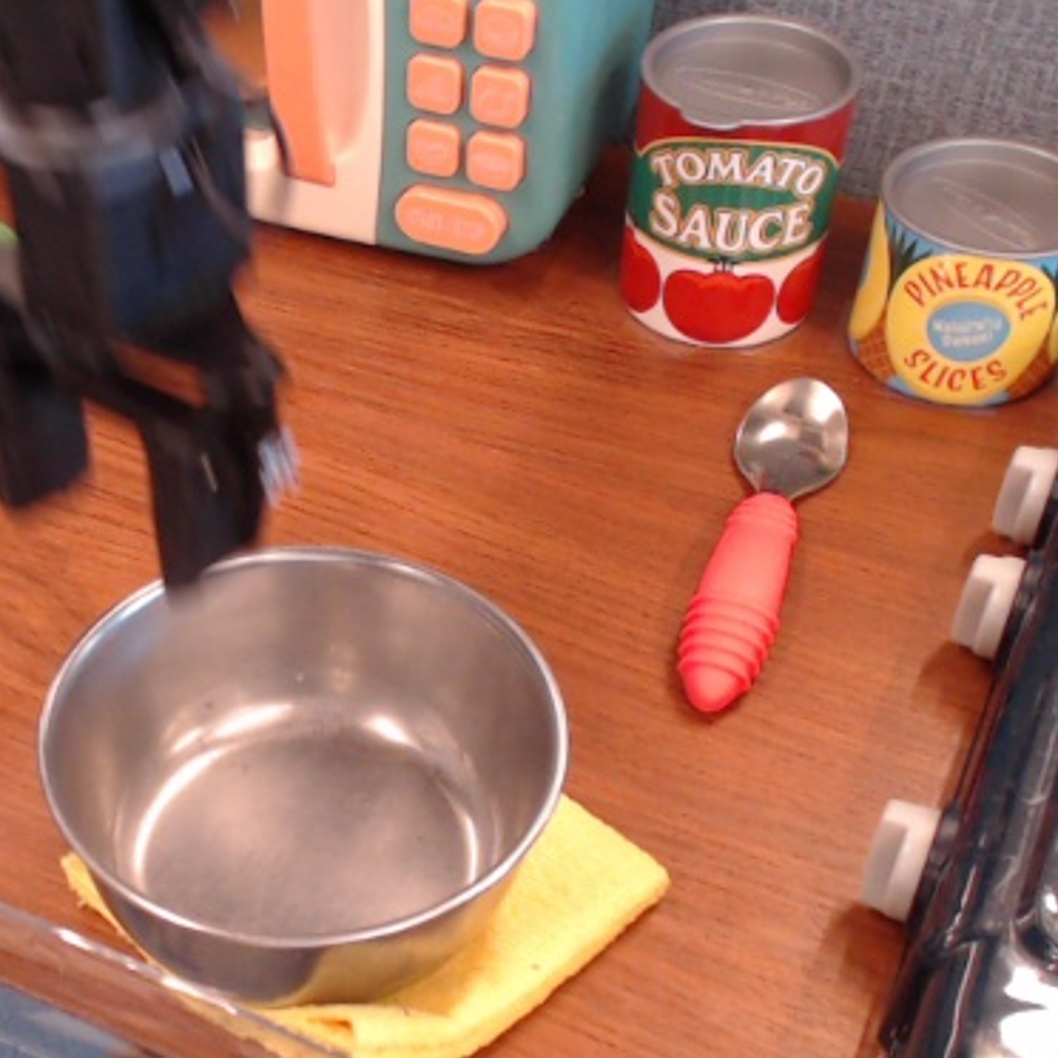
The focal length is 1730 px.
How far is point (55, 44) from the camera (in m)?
0.33
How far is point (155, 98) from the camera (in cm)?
33.9
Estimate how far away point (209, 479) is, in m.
0.36
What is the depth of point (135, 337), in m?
0.36
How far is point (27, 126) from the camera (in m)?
0.33
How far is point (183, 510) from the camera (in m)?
0.37
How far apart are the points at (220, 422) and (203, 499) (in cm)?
1.7
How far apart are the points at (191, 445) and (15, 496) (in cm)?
7.9
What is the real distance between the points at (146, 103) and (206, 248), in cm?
4.1
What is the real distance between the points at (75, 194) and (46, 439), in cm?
8.8
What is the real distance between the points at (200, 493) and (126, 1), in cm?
9.8
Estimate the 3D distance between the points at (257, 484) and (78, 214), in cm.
6.5
